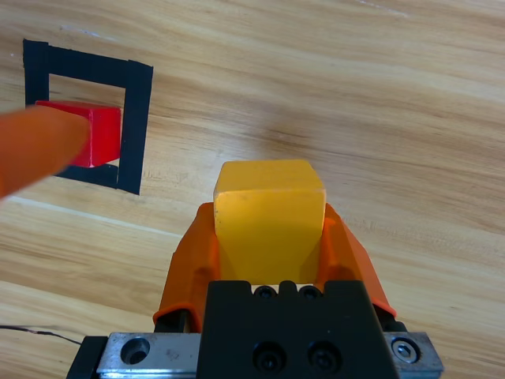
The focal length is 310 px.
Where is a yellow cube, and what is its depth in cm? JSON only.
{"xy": [269, 201], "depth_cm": 11.3}
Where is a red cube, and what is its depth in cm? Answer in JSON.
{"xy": [102, 148], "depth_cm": 22.6}
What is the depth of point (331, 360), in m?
0.067
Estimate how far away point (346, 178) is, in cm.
24.0
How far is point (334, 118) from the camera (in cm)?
22.7
